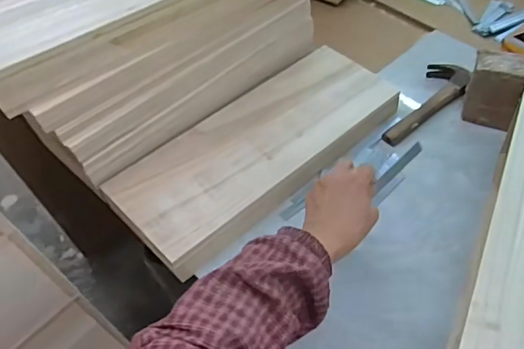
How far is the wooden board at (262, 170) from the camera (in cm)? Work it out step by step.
Endpoints: (139, 239), (359, 64)
Physical size ≈ 38.3 cm
Size in the image = √((359 − 139)² + (239 − 64)²) = 281 px
Focal length ≈ 480 px
Distance from the camera = focal length × physical size / size in the image = 480 × 38.3 / 281 = 65.4 cm
